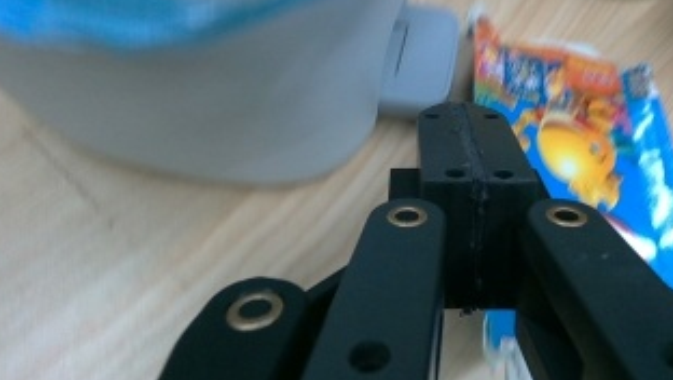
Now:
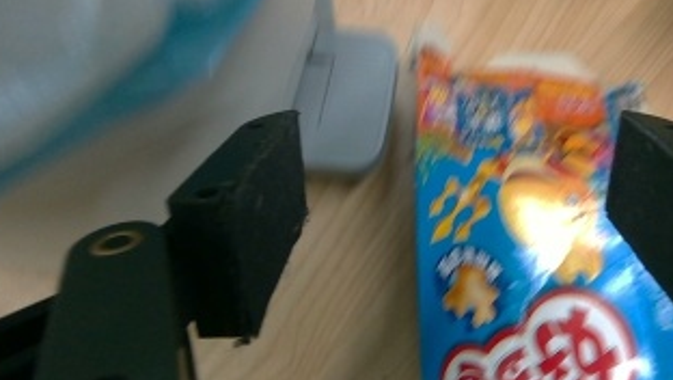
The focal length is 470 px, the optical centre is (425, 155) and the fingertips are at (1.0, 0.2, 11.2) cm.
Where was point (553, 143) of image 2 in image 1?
[579, 104]
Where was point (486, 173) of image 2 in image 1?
[527, 119]
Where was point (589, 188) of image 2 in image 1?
[609, 141]
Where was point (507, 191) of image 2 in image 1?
[544, 134]
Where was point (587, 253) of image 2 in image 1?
[607, 187]
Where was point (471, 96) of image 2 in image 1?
[515, 60]
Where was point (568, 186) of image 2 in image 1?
[591, 137]
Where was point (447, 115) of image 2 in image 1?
[497, 71]
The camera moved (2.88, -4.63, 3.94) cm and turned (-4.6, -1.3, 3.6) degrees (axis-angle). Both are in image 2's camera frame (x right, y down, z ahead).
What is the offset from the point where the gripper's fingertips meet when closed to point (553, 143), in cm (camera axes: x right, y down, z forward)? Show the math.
Same point in image 1: (579, 104)
Lens distortion: small
With the camera's turn undone = (579, 104) rotated by (4.6, 1.3, -3.6) degrees = (588, 55)
Shift in y = 55 − 143 = -88 px
Pixels from centre = 55 − 155 = -100 px
Depth = (focal length × move down − pixels from centre × move ahead) / shift = (470 × (-4.63) − (-100) × 3.94) / (-88) = (-2176.1 − (-394)) / (-88) = -1782.1 / (-88) = 20.3 cm
Right of the camera = (x − centre x) × depth / focal length = (553 − 425) × 20.3 / 470 = 5.5 cm
Down from the camera = (y − centre y) × depth / focal length = (143 − 155) × 20.3 / 470 = -0.5 cm
Offset = (right, down, depth) − fingertips = (5.5, -0.5, 20.3) − (1.0, 0.2, 11.2) = (4.5, -0.7, 9.1) cm
Between the fingers? no
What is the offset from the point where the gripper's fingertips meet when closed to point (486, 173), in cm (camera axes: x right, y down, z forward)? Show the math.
Same point in image 1: (527, 119)
Lens distortion: small
With the camera's turn undone = (527, 119) rotated by (4.6, 1.3, -3.6) degrees = (536, 74)
Shift in y = 74 − 173 = -99 px
Pixels from centre = 74 − 155 = -81 px
Depth = (focal length × move down − pixels from centre × move ahead) / shift = (470 × (-4.63) − (-81) × 3.94) / (-99) = (-2176.1 − (-319.14)) / (-99) = -1856.96 / (-99) = 18.8 cm
Right of the camera = (x − centre x) × depth / focal length = (486 − 425) × 18.8 / 470 = 2.4 cm
Down from the camera = (y − centre y) × depth / focal length = (173 − 155) × 18.8 / 470 = 0.7 cm
Offset = (right, down, depth) − fingertips = (2.4, 0.7, 18.8) − (1.0, 0.2, 11.2) = (1.4, 0.5, 7.6) cm
Between the fingers? no
